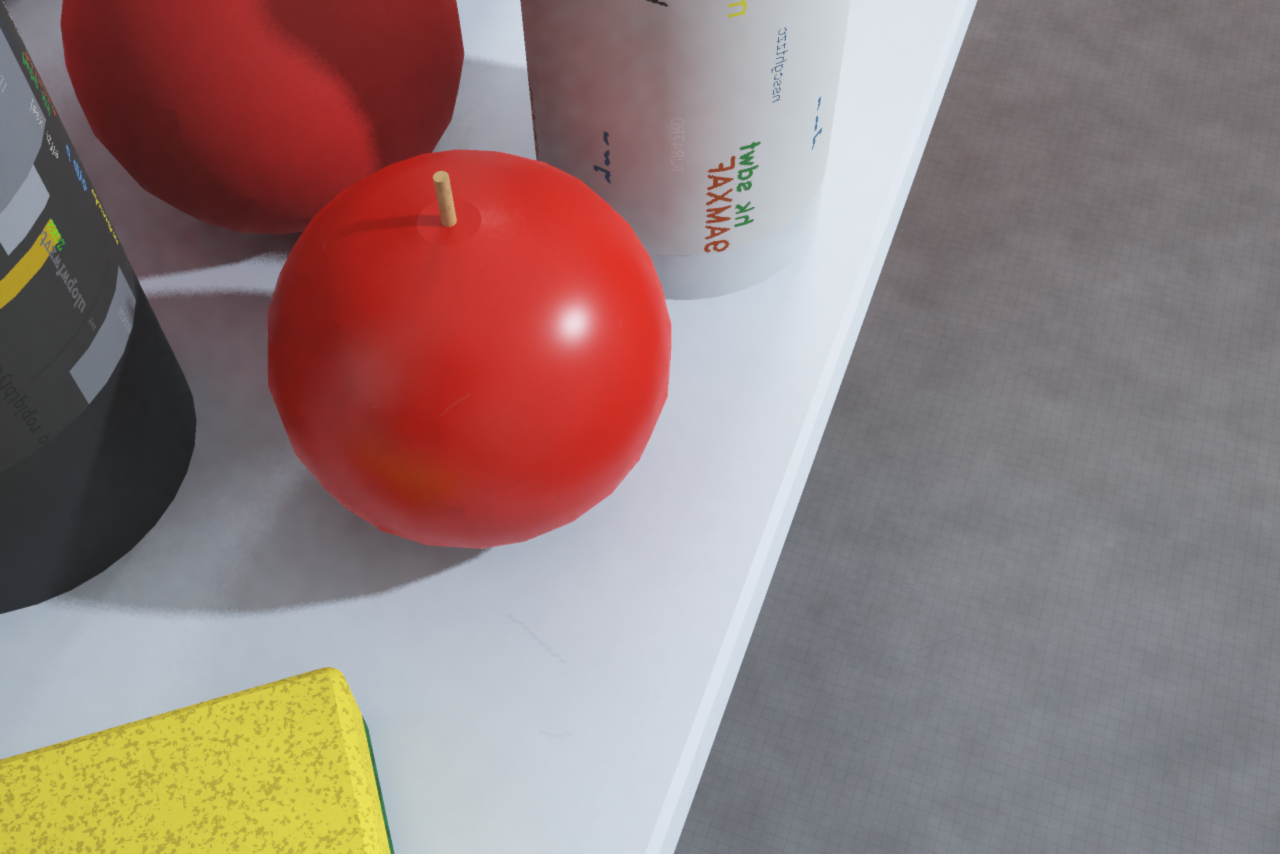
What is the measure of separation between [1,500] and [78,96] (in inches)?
3.60

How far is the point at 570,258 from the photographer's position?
219 millimetres

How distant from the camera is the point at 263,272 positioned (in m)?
0.30

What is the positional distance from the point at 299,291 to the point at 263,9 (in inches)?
2.54

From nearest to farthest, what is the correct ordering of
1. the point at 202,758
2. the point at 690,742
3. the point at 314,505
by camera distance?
1. the point at 202,758
2. the point at 690,742
3. the point at 314,505

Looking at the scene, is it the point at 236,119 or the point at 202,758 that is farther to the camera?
the point at 236,119

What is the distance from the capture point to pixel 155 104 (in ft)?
0.84

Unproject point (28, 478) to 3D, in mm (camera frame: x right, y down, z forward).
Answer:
(-107, 9, 230)

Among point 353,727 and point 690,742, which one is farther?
point 690,742

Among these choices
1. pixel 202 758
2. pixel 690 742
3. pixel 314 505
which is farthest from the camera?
pixel 314 505

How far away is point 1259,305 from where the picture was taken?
136.6 centimetres

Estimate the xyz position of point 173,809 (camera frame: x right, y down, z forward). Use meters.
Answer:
(-0.073, 0.060, 0.207)

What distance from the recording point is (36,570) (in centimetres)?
24.7

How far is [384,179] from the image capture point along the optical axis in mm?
229

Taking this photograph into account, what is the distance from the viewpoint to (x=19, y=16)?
1.171ft

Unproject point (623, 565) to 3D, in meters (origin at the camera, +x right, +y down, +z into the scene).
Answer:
(-0.003, 0.027, 0.259)

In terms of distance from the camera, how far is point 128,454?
0.815 feet

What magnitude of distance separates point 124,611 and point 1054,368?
3.901ft

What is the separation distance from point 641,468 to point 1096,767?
0.94 meters

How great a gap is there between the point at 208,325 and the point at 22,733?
9.7 cm

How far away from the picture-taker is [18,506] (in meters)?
0.23

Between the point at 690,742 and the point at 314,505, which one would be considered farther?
the point at 314,505

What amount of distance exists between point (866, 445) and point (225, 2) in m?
1.07
